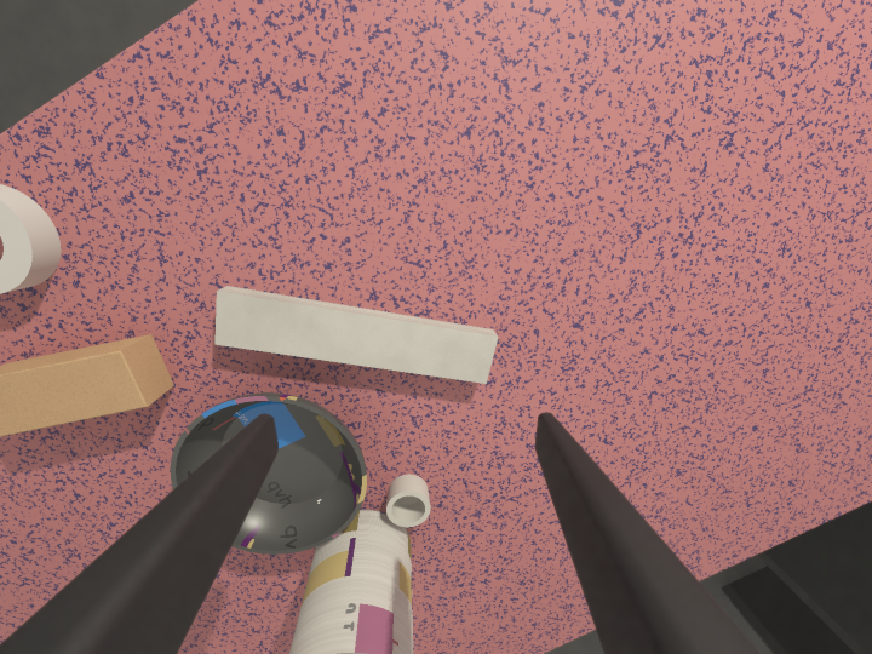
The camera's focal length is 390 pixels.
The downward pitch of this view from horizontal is 72°.
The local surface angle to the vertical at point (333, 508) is 36°.
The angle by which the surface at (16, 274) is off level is 0°.
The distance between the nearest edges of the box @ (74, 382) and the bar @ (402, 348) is 43 mm.
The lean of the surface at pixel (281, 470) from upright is 90°.
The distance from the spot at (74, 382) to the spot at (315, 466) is 152 mm.
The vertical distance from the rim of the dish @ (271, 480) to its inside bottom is 26 mm.
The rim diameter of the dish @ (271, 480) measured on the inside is 117 mm.
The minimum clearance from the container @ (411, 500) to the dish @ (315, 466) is 21 mm.
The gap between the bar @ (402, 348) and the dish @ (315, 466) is 24 mm.
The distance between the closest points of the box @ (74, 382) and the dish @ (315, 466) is 25 mm.
